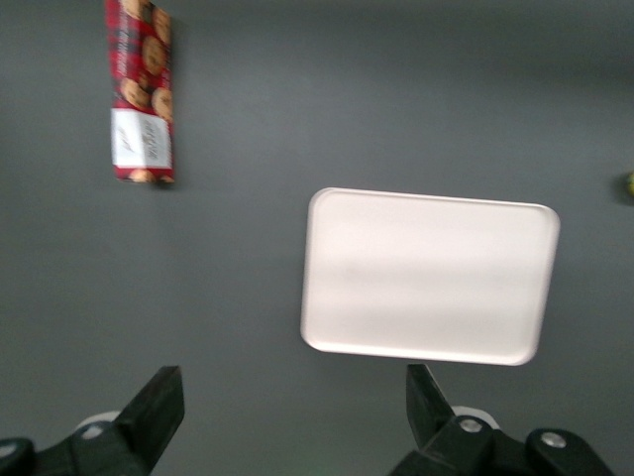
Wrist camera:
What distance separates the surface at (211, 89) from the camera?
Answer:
54.5 centimetres or so.
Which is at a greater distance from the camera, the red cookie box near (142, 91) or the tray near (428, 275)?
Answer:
It's the tray.
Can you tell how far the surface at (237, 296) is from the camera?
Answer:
The depth is 60.2 centimetres.
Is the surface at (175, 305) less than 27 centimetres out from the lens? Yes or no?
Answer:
no
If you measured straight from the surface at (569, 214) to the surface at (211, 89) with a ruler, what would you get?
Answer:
Roughly 55.2 centimetres.
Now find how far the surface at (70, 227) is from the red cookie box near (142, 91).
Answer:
Around 24.7 centimetres, point to point.
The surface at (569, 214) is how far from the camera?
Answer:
That's 56.4 centimetres.
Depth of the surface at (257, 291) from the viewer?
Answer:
It's 60.0 centimetres away.
